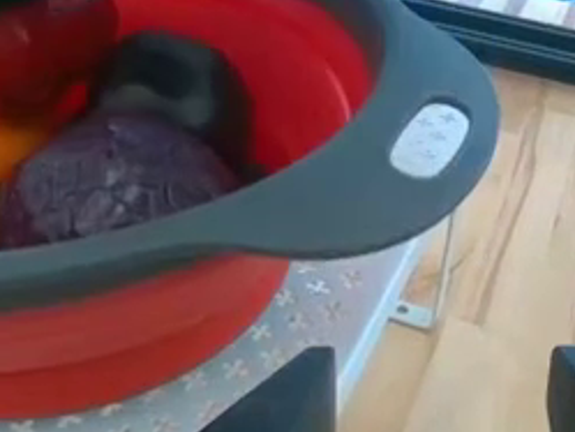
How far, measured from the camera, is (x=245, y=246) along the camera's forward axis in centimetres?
13.0

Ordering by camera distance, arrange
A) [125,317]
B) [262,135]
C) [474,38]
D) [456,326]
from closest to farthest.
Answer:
1. [125,317]
2. [262,135]
3. [456,326]
4. [474,38]

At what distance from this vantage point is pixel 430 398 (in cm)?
37.0

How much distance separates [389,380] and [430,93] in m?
0.24

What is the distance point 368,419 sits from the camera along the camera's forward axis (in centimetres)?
36.1

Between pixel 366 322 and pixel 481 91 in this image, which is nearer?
pixel 481 91

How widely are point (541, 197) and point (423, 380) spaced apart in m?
0.19

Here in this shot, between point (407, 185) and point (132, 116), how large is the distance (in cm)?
8.2

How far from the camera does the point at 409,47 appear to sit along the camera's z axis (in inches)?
7.39

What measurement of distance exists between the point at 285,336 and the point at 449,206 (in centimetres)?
9.3

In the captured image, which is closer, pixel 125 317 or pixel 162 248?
pixel 162 248

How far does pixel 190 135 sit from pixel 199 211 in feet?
0.23

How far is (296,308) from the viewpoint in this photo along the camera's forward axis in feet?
0.75

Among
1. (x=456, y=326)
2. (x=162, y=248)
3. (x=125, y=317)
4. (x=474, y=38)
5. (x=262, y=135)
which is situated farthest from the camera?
(x=474, y=38)

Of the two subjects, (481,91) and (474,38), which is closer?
(481,91)

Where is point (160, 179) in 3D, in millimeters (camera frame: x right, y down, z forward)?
(-29, -8, 180)

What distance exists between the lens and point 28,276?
124 millimetres

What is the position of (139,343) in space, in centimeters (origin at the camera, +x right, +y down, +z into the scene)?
(-3.2, 2.8, 16.9)

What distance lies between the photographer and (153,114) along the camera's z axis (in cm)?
20.4

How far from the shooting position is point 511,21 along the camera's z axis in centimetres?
68.3

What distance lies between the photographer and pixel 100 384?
0.18m

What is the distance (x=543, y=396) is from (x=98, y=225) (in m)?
0.28

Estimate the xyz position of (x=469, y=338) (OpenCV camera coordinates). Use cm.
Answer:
(10.1, 6.7, 40.1)
